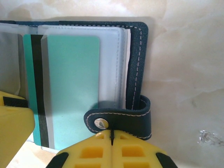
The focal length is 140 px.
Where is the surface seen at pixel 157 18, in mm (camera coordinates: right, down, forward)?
(26, -38, 77)

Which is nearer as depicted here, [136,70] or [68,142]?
[136,70]

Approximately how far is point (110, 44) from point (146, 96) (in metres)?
0.039

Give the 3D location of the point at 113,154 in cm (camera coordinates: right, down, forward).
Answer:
(0.1, 3.1, 6.2)

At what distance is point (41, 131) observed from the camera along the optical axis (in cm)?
10.6

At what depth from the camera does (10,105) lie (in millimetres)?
101

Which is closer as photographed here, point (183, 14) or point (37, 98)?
point (183, 14)

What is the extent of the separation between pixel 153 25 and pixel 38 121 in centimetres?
10.5

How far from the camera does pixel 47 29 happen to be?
87mm

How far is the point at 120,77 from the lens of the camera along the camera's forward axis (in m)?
0.080

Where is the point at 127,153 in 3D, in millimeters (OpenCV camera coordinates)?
(8, 36, 72)

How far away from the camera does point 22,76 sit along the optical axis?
103 mm

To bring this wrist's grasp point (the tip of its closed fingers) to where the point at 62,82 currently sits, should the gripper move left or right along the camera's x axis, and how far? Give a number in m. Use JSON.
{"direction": "left", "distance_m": 0.033}

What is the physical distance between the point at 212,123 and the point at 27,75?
122 millimetres

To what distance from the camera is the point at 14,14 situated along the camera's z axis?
109 millimetres

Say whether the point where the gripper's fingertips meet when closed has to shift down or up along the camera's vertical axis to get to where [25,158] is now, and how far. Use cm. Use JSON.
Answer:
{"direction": "down", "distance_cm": 3.8}

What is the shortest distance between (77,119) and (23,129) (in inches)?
1.32

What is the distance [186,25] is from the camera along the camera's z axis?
0.074 m

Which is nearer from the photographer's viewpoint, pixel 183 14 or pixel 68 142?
pixel 183 14

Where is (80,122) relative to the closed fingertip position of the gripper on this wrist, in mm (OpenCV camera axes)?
(-23, -10, 2)

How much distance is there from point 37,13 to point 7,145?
0.091m

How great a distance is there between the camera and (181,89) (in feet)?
0.263

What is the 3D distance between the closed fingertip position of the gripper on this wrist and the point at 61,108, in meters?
0.041

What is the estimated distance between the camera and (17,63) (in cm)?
10.2
